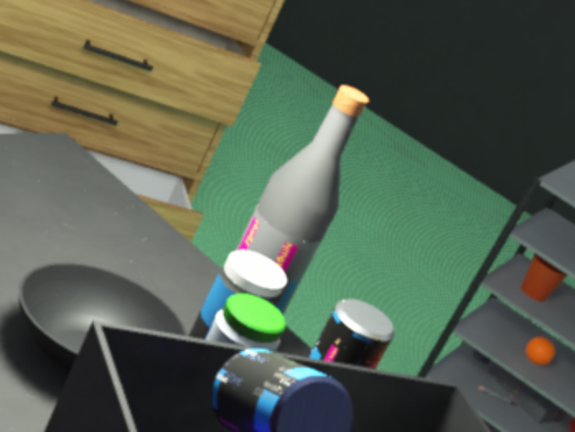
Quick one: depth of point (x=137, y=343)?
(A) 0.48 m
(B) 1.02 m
B
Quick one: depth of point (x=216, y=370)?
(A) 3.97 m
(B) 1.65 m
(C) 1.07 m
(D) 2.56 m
C
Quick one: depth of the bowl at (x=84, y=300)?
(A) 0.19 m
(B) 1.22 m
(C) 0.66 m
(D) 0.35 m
B
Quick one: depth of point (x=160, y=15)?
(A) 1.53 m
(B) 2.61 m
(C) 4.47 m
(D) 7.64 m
B
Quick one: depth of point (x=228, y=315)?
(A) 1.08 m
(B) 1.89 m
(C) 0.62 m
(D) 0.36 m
A
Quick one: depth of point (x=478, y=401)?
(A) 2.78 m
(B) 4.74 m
A
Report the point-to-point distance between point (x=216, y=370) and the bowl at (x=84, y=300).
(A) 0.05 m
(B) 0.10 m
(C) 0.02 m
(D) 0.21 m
D
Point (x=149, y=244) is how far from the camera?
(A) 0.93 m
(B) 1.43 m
B
